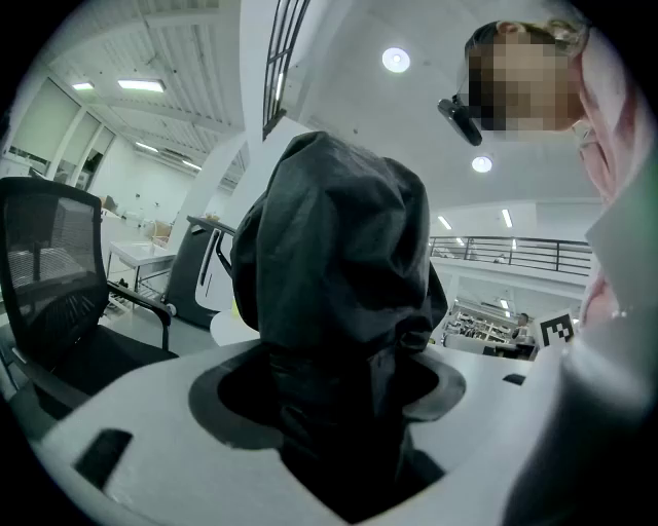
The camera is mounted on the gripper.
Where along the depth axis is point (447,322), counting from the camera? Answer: 3.71 m.
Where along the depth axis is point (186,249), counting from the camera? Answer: 1.17 m.
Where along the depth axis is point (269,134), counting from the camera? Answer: 2.52 m.
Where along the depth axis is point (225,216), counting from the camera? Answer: 2.43 m.
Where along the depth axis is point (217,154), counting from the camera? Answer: 1.51 m.
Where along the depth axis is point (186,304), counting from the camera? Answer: 1.18 m.
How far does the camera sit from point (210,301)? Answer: 1.28 m.
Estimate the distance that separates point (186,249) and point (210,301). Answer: 0.56 m.
